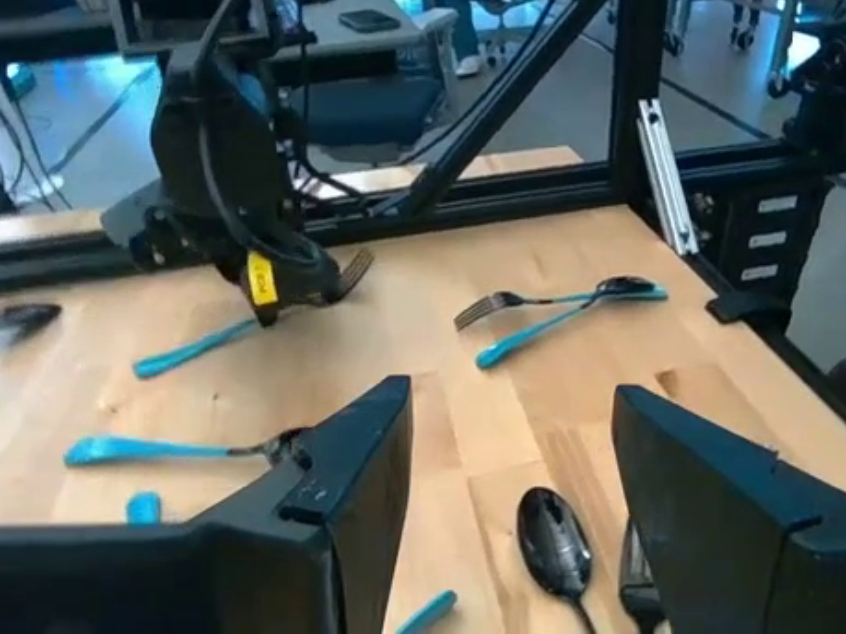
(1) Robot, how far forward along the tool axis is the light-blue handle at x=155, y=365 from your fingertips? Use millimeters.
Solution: 296 mm
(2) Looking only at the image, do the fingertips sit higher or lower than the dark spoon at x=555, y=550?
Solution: higher
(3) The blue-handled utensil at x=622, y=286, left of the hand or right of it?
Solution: right
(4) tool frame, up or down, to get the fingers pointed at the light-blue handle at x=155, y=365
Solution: down
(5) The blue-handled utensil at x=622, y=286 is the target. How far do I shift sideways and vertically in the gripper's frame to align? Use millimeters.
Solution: right 107 mm and down 90 mm
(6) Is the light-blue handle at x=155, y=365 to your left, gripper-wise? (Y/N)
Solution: Y
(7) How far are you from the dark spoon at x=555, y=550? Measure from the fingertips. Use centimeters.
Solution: 20 cm
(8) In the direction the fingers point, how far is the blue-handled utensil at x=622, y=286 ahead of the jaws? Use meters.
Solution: 0.36 m
